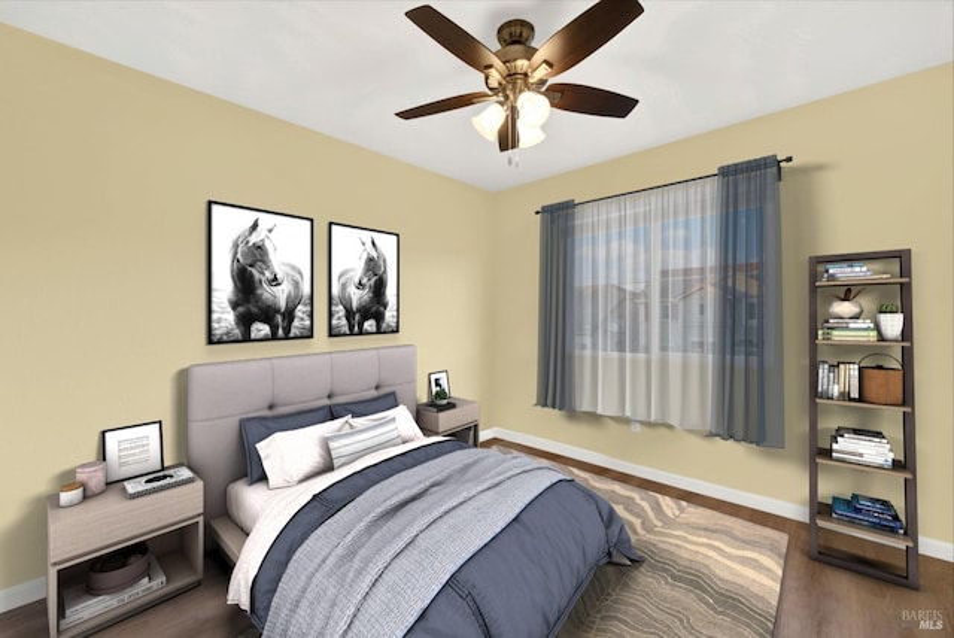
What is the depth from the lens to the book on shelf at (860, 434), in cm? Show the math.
Edge pixels: (834, 431), (886, 436)
Real size across the view ≈ 30.0 cm
Size in the image = √((886 - 834)² + (436 - 431)²) = 52 px
Focal length ≈ 390 px
Depth = focal length × real size / size in the image = 390 × 30.0 / 52 = 225.0 cm
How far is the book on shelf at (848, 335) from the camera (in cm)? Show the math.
Edge pixels: (819, 333), (877, 334)
Real size across the view ≈ 34.2 cm
Size in the image = √((877 - 819)² + (334 - 333)²) = 58 px
Depth = focal length × real size / size in the image = 390 × 34.2 / 58 = 230.0 cm
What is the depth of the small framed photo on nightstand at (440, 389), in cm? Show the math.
Edge pixels: (438, 370), (440, 405)
Real size across the view ≈ 33.2 cm
Size in the image = √((440 - 438)² + (405 - 370)²) = 35 px
Depth = focal length × real size / size in the image = 390 × 33.2 / 35 = 369.9 cm
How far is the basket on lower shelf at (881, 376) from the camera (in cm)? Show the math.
Edge pixels: (881, 352), (881, 405)
Real size across the view ≈ 29.4 cm
Size in the image = 405 - 352 = 53 px
Depth = focal length × real size / size in the image = 390 × 29.4 / 53 = 216.3 cm
